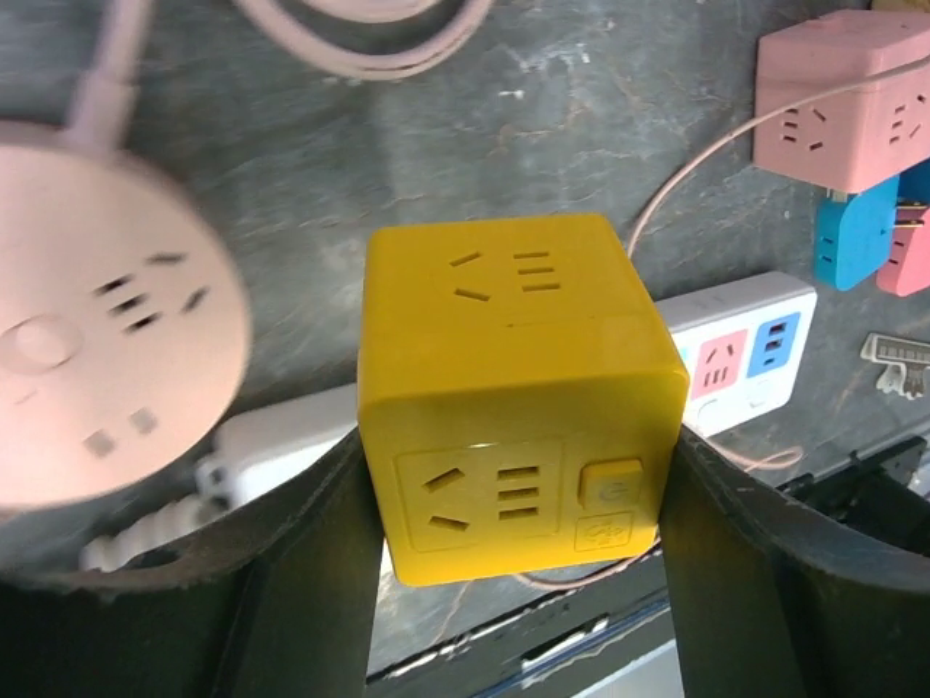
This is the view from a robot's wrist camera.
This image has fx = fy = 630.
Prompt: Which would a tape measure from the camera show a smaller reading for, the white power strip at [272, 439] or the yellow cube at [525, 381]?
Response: the yellow cube

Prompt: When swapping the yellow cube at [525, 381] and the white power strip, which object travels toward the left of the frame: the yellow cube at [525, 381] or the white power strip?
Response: the yellow cube

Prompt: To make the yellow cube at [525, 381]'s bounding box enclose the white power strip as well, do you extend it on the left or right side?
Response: left

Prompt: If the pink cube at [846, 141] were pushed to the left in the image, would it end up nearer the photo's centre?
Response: yes

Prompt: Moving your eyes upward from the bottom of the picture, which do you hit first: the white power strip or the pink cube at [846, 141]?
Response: the white power strip

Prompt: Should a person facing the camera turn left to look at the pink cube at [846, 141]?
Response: yes

